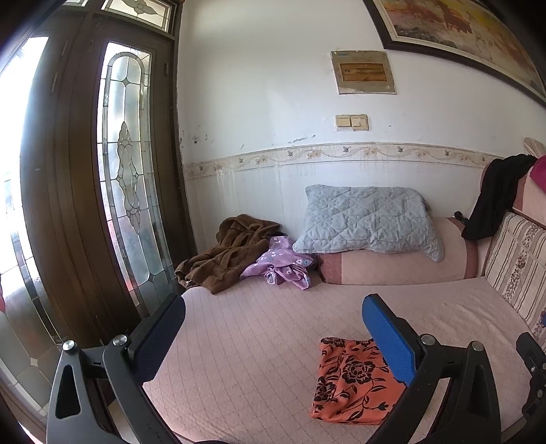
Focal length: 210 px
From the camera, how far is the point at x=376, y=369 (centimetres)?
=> Estimated at 34.3 cm.
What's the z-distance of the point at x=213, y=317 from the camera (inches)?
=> Looks like 26.8 in.
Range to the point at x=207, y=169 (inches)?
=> Approximately 50.0 in.
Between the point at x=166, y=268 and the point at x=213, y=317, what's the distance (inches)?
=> Somewhere around 24.9 in.
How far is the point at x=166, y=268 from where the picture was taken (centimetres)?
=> Roughly 113.5 cm from the viewpoint.
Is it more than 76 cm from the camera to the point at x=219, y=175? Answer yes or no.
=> Yes
